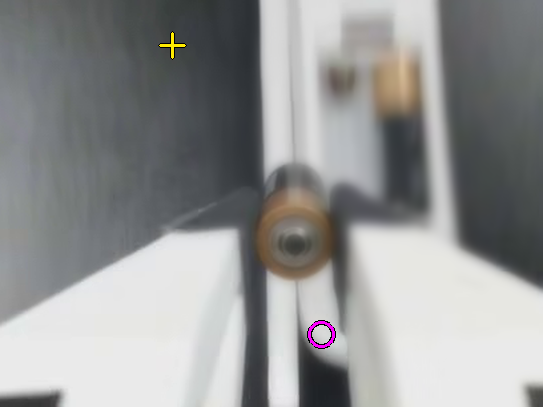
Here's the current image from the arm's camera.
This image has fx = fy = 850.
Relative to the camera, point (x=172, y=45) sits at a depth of 279 mm.
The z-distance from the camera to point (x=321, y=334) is 241 mm.
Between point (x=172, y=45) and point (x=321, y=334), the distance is 107 mm.
